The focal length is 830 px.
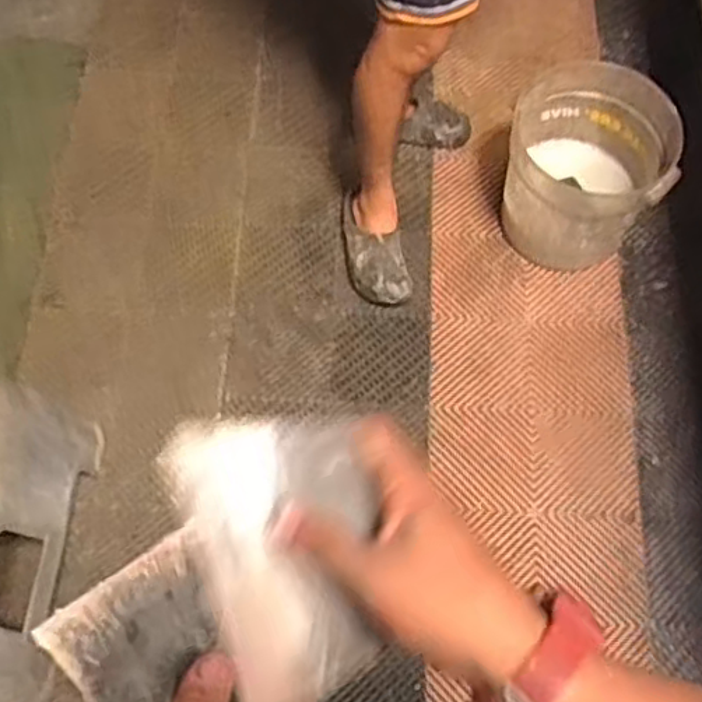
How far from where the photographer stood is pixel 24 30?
6.561ft

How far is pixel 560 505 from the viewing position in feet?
5.103

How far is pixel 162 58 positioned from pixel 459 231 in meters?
0.815

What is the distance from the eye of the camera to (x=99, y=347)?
1652mm

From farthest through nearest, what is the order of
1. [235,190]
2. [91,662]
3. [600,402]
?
[235,190], [600,402], [91,662]

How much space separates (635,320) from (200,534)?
1.479m

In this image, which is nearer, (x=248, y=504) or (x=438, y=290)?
(x=248, y=504)

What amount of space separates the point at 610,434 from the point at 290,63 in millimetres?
1119

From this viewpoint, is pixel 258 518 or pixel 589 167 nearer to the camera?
pixel 258 518

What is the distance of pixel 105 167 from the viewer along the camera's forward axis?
1.850 meters

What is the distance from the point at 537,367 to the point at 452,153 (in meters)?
0.514

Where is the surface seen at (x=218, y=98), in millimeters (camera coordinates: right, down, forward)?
(-300, -574, 1935)

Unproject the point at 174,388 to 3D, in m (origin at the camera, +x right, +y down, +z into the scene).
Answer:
(-0.343, 0.075, 1.625)

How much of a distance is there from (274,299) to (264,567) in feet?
4.326

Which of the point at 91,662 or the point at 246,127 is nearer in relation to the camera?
the point at 91,662

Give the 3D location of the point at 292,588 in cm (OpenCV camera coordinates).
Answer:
(-2.9, 12.0, 41.2)

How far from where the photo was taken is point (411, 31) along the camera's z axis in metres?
1.336

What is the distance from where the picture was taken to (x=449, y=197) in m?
1.810

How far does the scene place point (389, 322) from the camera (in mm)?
1705

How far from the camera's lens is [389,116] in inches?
58.27

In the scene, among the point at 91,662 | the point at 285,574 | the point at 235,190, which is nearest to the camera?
the point at 91,662

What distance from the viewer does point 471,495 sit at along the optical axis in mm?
1559

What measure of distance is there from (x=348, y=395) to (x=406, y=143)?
1.967 ft
